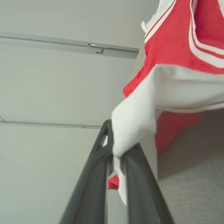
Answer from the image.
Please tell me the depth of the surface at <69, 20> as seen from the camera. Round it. Roughly 25 in.
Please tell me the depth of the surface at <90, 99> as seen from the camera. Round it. Roughly 42 in.
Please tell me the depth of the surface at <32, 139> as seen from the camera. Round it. Roughly 48 in.
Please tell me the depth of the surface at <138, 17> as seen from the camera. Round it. Roughly 26 in.
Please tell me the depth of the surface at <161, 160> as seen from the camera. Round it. Roughly 11 in.
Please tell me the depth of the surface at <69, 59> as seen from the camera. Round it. Roughly 30 in.
